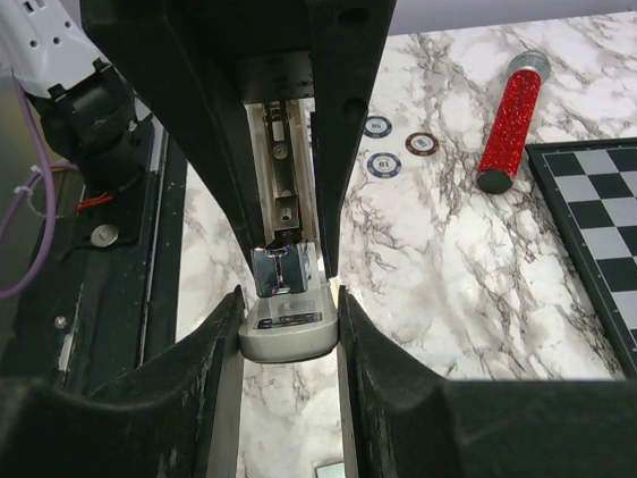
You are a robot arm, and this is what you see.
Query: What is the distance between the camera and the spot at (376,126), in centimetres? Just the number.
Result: 56.9
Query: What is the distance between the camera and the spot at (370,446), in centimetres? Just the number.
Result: 7.0
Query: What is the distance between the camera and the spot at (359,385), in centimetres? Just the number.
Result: 8.7
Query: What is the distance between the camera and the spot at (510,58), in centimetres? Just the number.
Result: 64.7
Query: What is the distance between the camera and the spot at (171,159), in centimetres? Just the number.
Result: 55.2
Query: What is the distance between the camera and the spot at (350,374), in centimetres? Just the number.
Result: 10.2
